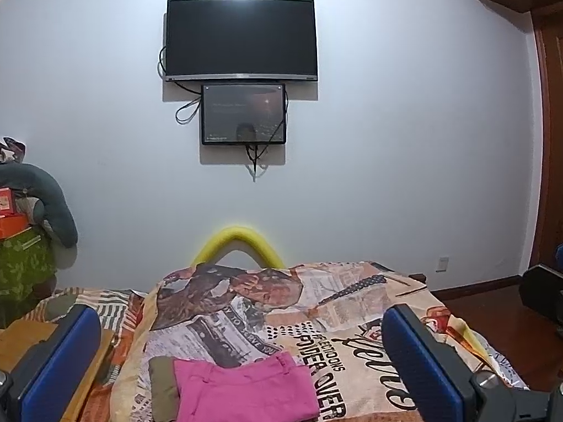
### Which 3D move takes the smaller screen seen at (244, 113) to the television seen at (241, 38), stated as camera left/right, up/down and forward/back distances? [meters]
left 0.015, up 0.368, back 0.064

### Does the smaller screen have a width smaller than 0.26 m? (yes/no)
No

